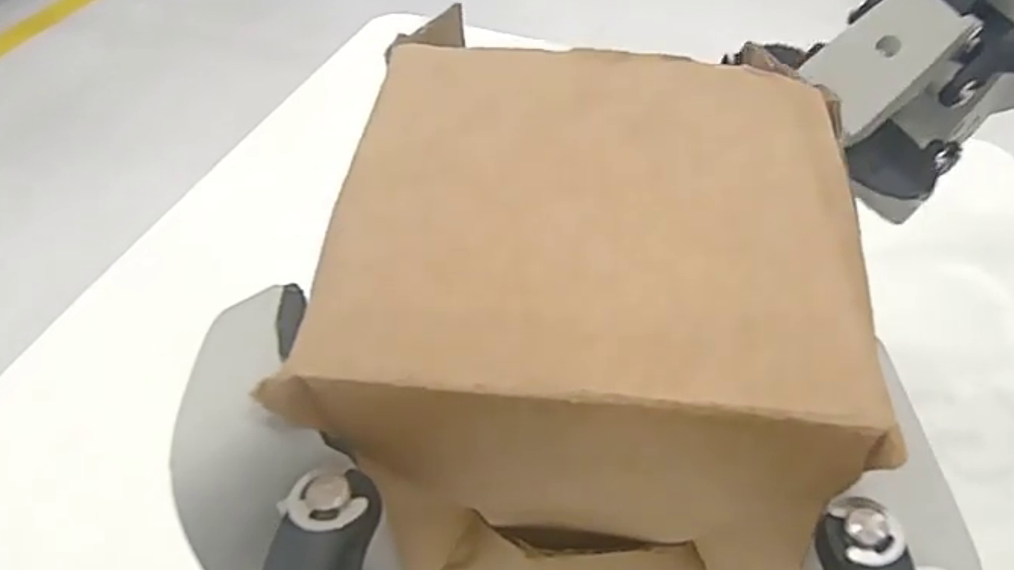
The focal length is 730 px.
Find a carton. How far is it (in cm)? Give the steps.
Pixel: (581, 244)
Edge pixels: (301, 329), (883, 372)
Apparent size = √((883 - 301)² + (372 - 329)²) = 584 px
True size ≈ 7.3 cm
Distance = focal length × true size / apparent size = 730 × 7.3 / 584 = 9.1 cm
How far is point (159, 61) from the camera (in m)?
1.76
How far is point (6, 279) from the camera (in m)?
1.23
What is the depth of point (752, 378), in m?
0.09
